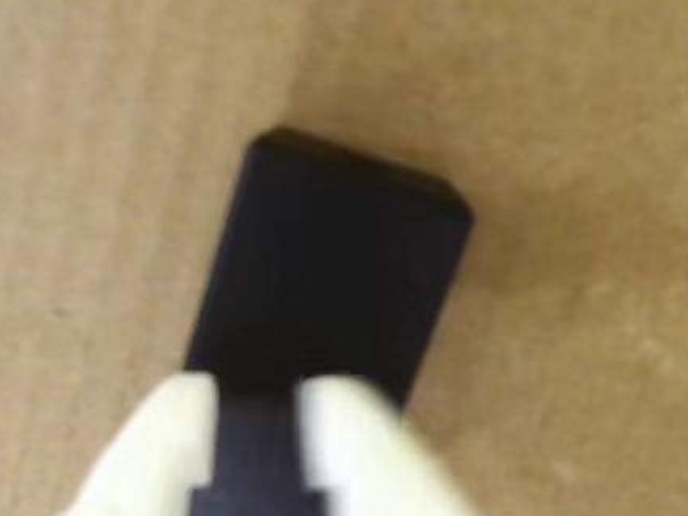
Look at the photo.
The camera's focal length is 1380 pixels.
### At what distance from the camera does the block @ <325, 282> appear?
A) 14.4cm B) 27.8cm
A

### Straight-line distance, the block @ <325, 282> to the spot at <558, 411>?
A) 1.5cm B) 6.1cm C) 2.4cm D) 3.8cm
D

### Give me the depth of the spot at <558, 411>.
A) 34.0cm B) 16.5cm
B

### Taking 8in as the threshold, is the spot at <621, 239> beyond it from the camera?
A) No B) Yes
A

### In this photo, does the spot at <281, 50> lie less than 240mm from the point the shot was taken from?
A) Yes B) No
A

